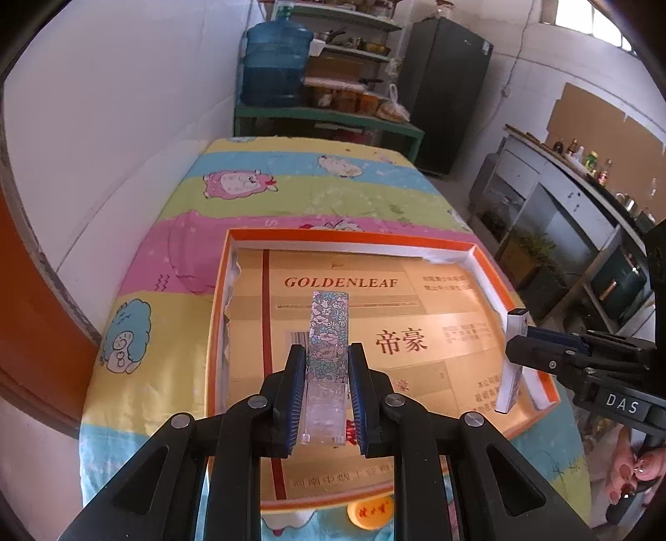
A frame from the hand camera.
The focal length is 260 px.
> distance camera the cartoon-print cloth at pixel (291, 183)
38.1 centimetres
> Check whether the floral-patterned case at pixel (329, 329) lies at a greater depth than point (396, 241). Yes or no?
no
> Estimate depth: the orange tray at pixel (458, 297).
26.6 centimetres
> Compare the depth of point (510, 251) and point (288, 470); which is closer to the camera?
point (288, 470)
